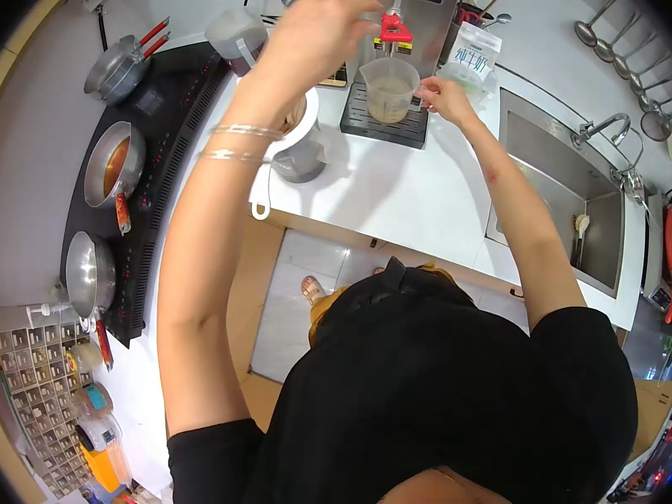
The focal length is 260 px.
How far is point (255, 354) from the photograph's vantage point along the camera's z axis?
1294 mm

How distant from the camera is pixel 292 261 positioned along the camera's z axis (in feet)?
4.328

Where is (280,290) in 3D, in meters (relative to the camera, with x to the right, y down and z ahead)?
(-0.288, 0.198, 1.309)

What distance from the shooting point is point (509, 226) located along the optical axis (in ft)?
0.984

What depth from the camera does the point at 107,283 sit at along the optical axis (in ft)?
1.403

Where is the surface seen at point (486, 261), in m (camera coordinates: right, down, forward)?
(0.324, 0.019, 0.490)

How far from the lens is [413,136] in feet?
1.581

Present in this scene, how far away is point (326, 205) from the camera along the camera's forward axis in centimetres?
52.1

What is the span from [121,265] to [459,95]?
77.7cm

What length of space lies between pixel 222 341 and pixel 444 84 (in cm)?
46.9

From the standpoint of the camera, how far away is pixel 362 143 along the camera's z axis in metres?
0.524

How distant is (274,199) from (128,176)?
1.211ft

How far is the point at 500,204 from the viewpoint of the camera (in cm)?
31.4

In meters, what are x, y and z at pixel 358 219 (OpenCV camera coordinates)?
(0.044, -0.064, 0.515)

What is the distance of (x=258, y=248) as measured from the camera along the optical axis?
1.217m

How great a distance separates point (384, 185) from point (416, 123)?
0.512ft

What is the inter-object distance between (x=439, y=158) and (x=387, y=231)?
204 mm
